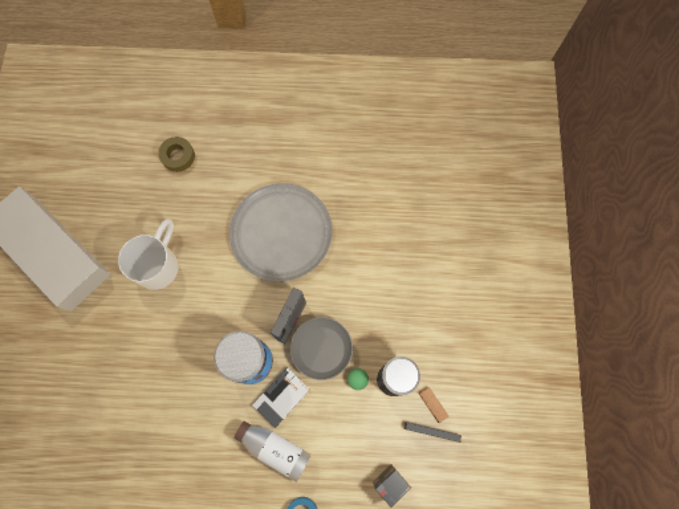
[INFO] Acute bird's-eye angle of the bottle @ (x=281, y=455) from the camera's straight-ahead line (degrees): 60
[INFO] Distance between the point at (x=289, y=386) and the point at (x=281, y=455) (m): 0.107
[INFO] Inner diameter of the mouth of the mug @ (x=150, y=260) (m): 0.076
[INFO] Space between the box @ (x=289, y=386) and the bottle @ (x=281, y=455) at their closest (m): 0.008
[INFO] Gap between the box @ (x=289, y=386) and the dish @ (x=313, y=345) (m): 0.015
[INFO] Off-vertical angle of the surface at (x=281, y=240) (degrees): 90
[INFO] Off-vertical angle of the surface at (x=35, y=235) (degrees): 90
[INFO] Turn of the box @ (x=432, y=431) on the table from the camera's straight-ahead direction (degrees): 76
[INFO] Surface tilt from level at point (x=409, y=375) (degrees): 0
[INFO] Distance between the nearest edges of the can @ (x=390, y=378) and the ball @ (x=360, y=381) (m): 0.014
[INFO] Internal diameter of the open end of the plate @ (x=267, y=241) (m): 0.177
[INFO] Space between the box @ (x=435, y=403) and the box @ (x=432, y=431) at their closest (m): 0.010
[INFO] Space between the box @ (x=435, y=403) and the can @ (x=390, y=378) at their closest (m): 0.020
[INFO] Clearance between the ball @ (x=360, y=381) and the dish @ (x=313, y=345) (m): 0.010
